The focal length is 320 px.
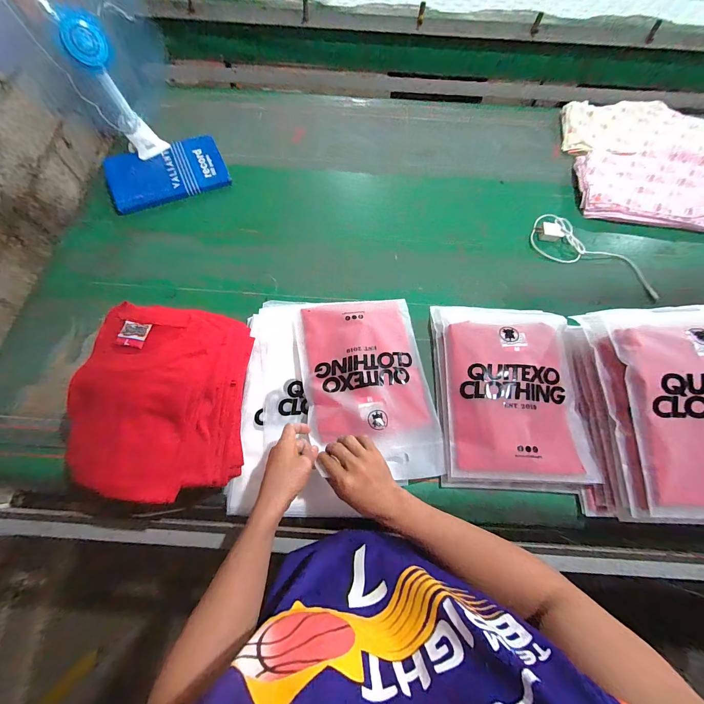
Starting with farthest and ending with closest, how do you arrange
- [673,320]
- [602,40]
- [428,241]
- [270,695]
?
[602,40] → [428,241] → [673,320] → [270,695]

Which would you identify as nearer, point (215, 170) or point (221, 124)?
point (215, 170)

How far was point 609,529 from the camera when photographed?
69.5 cm

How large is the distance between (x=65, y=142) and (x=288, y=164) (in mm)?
1647

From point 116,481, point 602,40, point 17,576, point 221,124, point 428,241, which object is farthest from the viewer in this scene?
point 602,40

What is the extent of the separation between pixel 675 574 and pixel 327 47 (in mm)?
2223

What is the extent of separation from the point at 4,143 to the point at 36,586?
184.0 centimetres

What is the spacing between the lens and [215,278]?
28.83 inches

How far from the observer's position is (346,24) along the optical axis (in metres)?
1.472

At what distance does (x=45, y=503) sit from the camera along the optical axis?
556 millimetres

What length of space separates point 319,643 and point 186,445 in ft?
1.034

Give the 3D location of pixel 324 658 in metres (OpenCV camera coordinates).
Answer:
(-0.021, 0.232, 0.239)

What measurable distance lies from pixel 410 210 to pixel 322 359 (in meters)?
0.479

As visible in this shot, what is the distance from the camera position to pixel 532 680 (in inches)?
7.85

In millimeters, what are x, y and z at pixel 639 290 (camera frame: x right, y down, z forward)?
(653, -140, 718)

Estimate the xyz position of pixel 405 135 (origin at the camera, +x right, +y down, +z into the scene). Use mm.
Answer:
(154, -629, 916)

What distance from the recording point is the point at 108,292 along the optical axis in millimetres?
683

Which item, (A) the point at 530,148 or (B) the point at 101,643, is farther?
(B) the point at 101,643

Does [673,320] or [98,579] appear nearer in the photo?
[673,320]

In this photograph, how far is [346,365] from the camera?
1.957 feet

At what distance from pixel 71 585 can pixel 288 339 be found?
150.0 cm

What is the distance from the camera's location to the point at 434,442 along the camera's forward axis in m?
0.562

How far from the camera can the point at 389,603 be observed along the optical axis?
342 millimetres
